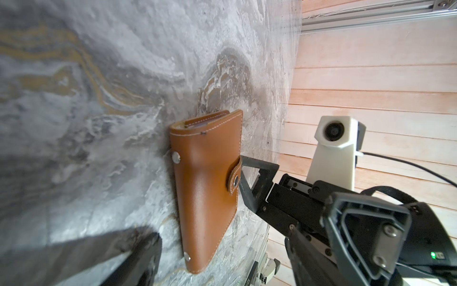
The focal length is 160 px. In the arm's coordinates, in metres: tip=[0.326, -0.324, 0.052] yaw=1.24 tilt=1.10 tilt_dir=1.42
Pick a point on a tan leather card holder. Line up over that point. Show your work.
Tan leather card holder: at (205, 138)
Going straight down, the gripper lands at: (186, 224)
Gap right in the picture ~ 0.009 m
Gap up in the picture ~ 0.054 m
Picture right, in the arm's axes = (cos(yaw), sin(yaw)) = (cos(1.24), sin(1.24)) = (0.325, 0.946)
Picture up, in the arm's axes = (-sin(yaw), cos(yaw)) = (-0.946, 0.325)
Move = gap right * picture right + gap up * picture up = 0.009 * (0.325, 0.946) + 0.054 * (-0.946, 0.325) = (-0.048, 0.026) m
Goal = tip + move = (0.326, -0.324) + (-0.048, 0.026) = (0.278, -0.298) m
Length of the move = sqrt((-0.048)**2 + 0.026**2) = 0.055 m
Lined up to begin with (within 0.02 m)? 0.055 >= 0.02, so no
